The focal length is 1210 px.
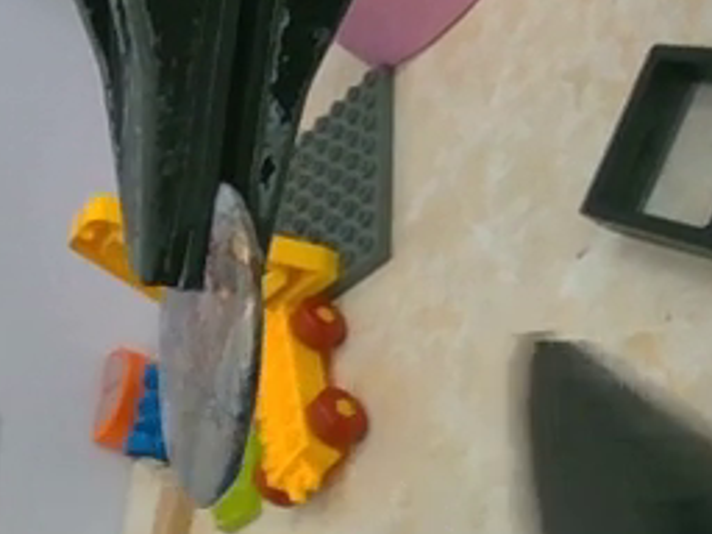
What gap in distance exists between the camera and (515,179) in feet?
1.744

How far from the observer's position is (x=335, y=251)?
2.051 ft

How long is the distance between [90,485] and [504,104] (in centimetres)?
37.4

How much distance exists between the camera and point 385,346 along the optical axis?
1.884ft

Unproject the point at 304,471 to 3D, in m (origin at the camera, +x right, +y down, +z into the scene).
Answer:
(-0.025, 0.092, 0.547)

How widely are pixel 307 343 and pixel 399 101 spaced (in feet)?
0.475

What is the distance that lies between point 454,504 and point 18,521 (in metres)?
0.345

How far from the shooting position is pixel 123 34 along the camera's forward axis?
0.543 feet

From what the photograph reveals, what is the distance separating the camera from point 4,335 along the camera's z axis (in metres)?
0.760

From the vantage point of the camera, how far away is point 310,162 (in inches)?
27.34

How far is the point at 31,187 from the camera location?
814 mm

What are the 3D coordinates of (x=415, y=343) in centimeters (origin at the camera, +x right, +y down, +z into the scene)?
(2.6, 3.4, 55.4)

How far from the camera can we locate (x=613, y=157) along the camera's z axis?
0.447 meters

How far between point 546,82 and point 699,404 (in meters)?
0.190

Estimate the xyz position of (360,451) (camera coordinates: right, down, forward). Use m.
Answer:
(0.000, 0.084, 0.557)

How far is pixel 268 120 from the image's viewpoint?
157 mm
